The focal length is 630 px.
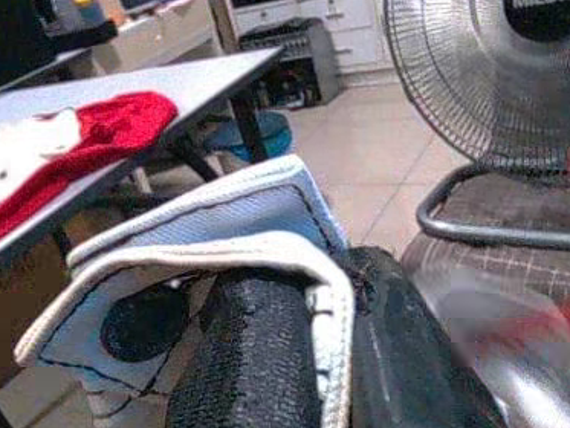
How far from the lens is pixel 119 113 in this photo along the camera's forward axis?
771mm

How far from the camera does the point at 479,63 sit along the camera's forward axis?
0.798 meters

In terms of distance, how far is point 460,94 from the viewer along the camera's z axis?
84.1 centimetres

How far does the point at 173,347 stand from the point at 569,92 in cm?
76.2

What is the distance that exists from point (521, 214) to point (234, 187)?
0.884 metres

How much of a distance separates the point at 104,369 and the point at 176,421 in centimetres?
3.9

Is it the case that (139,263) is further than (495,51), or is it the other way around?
(495,51)

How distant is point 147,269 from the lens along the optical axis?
0.088m

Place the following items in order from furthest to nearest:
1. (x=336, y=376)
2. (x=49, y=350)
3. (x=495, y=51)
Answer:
(x=495, y=51)
(x=49, y=350)
(x=336, y=376)

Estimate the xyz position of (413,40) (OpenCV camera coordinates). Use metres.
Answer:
(0.175, -0.237, 0.854)

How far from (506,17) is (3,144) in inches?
24.99

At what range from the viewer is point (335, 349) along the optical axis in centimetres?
6.5

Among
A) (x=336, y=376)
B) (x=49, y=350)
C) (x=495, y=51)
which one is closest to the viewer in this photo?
(x=336, y=376)

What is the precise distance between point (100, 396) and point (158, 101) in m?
0.706

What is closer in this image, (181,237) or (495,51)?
(181,237)

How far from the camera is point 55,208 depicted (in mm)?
582

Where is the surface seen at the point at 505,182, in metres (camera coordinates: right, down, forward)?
(0.346, -0.049, 0.988)

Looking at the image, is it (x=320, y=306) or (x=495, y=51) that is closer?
(x=320, y=306)

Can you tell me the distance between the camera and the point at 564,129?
0.785 m

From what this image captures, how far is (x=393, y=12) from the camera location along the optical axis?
86.0cm

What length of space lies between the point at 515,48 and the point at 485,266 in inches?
11.04

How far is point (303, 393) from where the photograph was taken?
60mm

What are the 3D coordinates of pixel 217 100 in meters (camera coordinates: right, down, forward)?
(-0.088, -0.145, 0.789)
